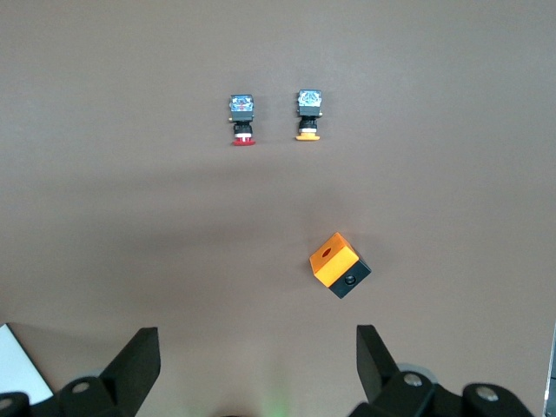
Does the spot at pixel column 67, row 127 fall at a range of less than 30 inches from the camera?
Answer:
yes
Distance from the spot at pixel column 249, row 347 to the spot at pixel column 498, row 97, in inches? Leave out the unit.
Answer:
25.0
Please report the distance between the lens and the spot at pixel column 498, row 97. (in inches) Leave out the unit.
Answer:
21.8
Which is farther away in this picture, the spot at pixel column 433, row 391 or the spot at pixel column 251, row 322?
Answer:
spot at pixel column 251, row 322
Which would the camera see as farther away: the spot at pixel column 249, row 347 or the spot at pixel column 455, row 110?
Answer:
spot at pixel column 249, row 347
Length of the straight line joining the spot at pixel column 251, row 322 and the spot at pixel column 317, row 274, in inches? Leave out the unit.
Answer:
7.5
